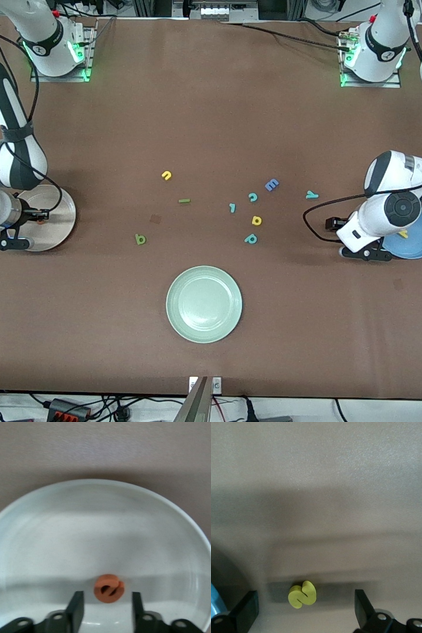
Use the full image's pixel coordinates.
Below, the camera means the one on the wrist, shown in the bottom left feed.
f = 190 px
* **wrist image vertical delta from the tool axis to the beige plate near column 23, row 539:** Up by 5.8 centimetres
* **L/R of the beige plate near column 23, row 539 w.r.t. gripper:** Left
